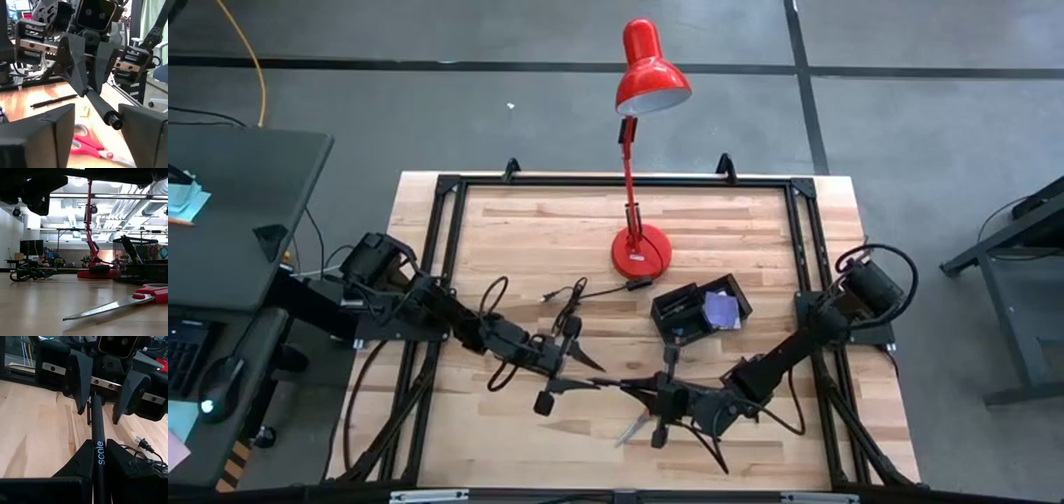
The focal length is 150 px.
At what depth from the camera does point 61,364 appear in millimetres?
190

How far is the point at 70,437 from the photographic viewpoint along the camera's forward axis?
1.141 ft

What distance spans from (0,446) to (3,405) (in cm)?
14.0

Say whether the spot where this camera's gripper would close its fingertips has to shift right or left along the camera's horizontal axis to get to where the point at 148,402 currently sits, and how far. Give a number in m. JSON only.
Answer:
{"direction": "right", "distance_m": 0.078}

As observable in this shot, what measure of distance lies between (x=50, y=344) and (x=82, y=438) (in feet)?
0.739

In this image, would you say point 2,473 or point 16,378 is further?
point 16,378

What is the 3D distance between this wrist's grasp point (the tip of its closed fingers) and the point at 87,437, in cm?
25.8

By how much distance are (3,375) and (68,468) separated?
0.495m

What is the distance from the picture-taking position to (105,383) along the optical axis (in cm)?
19.3

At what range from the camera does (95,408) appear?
120 mm

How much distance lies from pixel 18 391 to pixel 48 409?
116mm

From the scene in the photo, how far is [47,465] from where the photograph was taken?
0.878 feet

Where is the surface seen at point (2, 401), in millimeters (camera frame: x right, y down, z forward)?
(-207, -48, 383)

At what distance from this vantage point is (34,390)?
1.565ft

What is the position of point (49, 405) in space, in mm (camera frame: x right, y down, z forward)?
(-99, -42, 431)

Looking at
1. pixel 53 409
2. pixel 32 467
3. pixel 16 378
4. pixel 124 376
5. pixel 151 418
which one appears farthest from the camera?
pixel 16 378

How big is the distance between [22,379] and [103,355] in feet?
1.178

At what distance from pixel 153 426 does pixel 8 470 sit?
0.461 m

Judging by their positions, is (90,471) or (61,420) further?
(61,420)

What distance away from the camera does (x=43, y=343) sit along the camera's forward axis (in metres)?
0.179

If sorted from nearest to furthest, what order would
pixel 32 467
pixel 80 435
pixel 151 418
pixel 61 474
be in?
pixel 61 474 < pixel 151 418 < pixel 32 467 < pixel 80 435

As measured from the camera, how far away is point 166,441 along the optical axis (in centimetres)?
46.0

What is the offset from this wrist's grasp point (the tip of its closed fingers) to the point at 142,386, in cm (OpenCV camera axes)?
(5.6, -5.7, 6.3)

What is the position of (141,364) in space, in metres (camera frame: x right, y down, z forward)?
(0.322, -0.315, 0.849)

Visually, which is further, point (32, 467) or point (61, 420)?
point (61, 420)

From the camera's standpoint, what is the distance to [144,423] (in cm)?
51.8

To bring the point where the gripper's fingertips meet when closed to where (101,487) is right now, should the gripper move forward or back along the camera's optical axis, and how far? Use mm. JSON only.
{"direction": "back", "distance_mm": 32}
